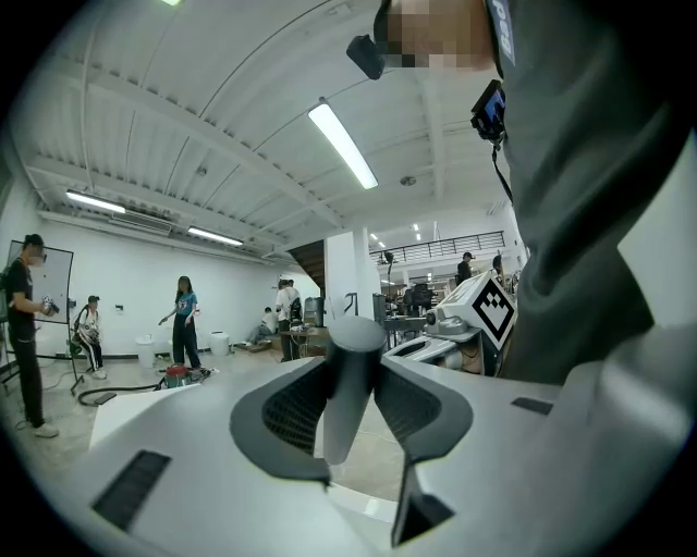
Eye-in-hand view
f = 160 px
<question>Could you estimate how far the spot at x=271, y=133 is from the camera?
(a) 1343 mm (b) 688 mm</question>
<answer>a</answer>
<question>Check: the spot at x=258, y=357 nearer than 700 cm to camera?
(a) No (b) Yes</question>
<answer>b</answer>
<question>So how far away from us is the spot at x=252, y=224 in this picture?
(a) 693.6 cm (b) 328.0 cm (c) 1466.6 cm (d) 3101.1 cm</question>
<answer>b</answer>
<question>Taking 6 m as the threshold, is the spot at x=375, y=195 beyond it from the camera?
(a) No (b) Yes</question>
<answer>a</answer>
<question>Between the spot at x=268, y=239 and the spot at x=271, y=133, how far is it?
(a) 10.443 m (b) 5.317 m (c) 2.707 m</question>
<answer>c</answer>
